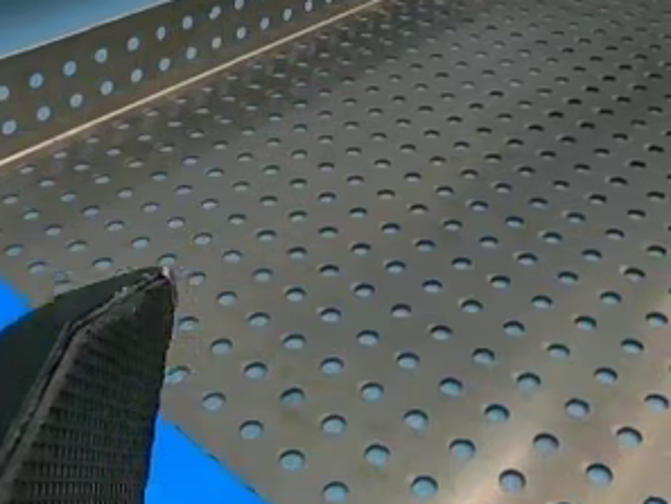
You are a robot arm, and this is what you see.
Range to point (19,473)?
~6.9 cm
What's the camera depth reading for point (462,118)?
~36.2 cm
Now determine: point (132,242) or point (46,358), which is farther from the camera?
point (132,242)
